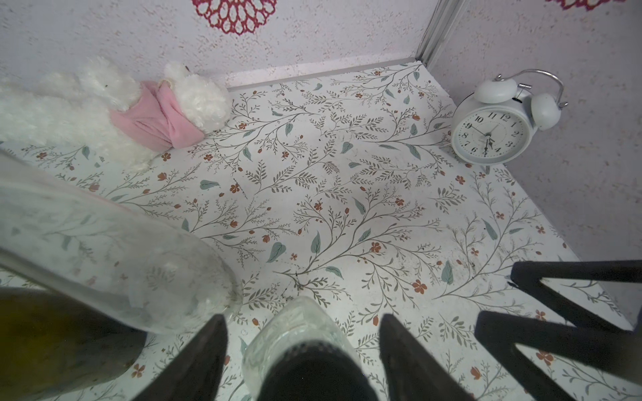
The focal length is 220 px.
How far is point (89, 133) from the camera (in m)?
0.305
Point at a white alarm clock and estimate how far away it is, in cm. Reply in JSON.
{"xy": [498, 117], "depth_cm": 34.5}
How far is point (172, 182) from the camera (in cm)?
37.3
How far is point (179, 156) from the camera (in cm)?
39.8
